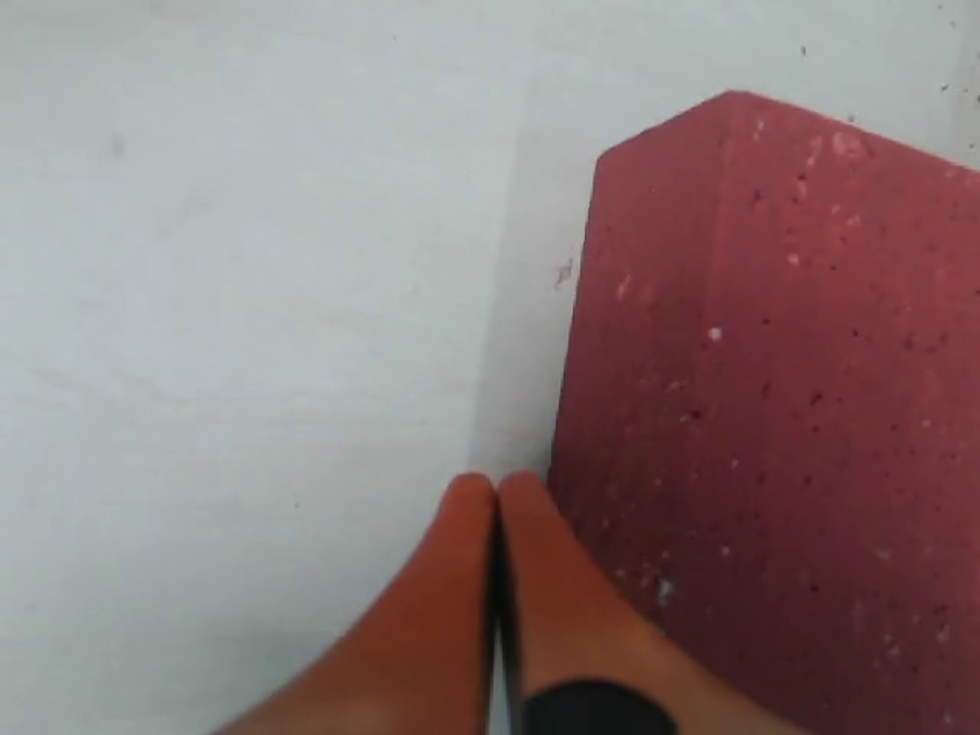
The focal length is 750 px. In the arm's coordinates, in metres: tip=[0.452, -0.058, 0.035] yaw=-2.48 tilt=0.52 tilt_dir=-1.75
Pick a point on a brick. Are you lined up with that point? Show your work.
Brick: at (767, 458)
Going straight down, the gripper lands at: (409, 476)
Gap right in the image ~ 0.052 m
Gap up in the image ~ 0.009 m
Image right, in the arm's axes = (cos(yaw), sin(yaw)) = (cos(-2.48), sin(-2.48)) = (-0.789, -0.614)
Image up, in the arm's axes = (-sin(yaw), cos(yaw)) = (0.614, -0.789)
Move = gap right * image right + gap up * image up = 0.052 * (-0.789, -0.614) + 0.009 * (0.614, -0.789) = (-0.036, -0.039) m
Target = tip + move = (0.452, -0.058) + (-0.036, -0.039) = (0.416, -0.097) m
Length of the move = sqrt((-0.036)**2 + (-0.039)**2) = 0.053 m
Lined up (within 0.02 m)? 0.053 >= 0.02, so no
